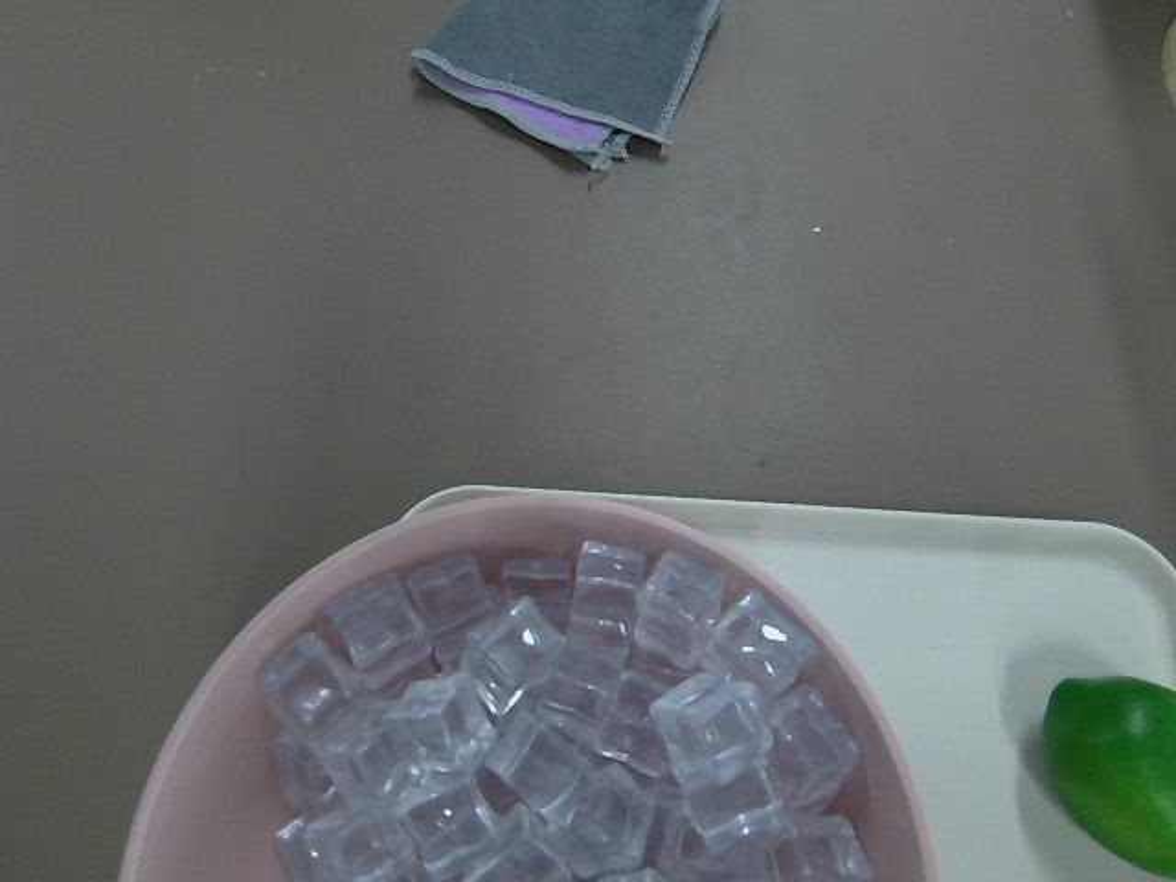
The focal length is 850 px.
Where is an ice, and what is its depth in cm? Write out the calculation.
Position in the image: (757, 644)
Endpoints: (719, 620), (795, 677)
Size in pixels = √((795 − 719)² + (677 − 620)²) = 95 px
True size ≈ 2.6 cm
Distance from the camera = focal length × true size / size in pixels = 850 × 2.6 / 95 = 23.3 cm
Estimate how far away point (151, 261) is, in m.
0.393
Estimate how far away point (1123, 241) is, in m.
0.398
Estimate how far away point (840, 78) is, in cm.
43.6
